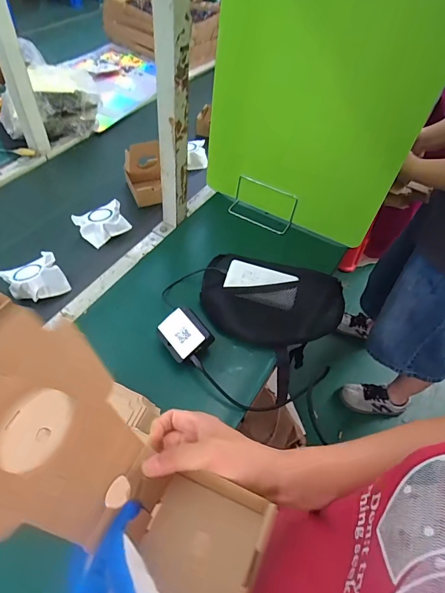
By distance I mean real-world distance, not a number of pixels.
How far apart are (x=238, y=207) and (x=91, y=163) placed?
1.657 ft

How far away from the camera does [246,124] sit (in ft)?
2.066

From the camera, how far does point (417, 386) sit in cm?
131.4

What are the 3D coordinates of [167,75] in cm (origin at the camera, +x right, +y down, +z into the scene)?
(-9.4, -37.8, 62.9)

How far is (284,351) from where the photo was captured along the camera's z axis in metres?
0.664

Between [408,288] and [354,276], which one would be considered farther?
[354,276]

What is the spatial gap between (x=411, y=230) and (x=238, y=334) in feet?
2.123

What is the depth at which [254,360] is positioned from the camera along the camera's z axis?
661 mm

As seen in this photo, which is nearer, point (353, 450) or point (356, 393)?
point (353, 450)

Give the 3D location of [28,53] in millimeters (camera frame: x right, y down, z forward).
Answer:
(-586, -737, 1100)

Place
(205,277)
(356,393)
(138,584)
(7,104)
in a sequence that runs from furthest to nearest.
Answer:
1. (356,393)
2. (7,104)
3. (205,277)
4. (138,584)

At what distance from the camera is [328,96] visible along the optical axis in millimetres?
485

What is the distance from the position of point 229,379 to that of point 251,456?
0.956 feet

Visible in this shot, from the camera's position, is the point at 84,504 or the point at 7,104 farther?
the point at 7,104

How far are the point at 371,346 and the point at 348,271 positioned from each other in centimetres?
65.7

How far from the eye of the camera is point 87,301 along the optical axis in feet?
2.311

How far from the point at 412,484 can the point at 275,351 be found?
431mm

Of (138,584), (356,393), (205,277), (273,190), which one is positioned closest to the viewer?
(138,584)

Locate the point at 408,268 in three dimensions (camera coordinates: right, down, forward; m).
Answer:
(0.499, -0.075, 1.010)

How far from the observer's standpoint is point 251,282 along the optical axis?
27.92 inches

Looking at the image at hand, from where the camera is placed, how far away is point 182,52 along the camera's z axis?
0.602 m

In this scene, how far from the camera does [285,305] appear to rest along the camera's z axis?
27.59 inches

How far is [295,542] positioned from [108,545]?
0.537 feet
